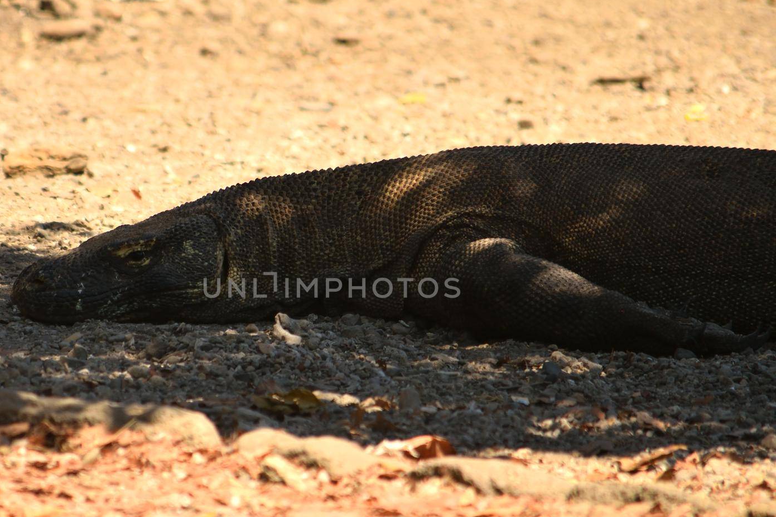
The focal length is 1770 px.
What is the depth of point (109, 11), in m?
21.250
